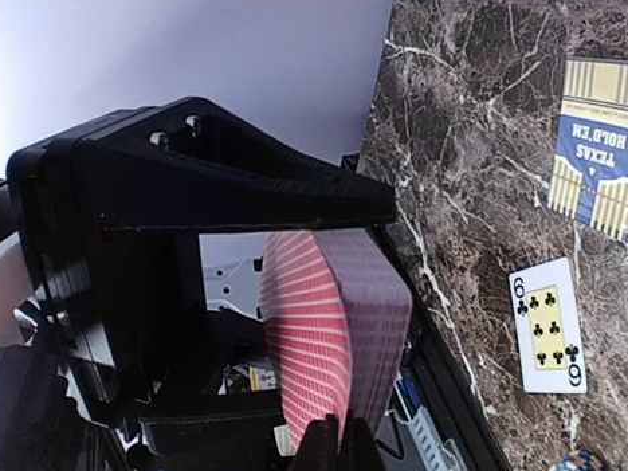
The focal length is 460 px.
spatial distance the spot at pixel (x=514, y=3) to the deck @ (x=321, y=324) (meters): 0.30
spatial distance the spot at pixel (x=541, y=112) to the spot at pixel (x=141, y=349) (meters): 0.27
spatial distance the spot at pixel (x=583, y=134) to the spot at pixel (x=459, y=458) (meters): 0.30
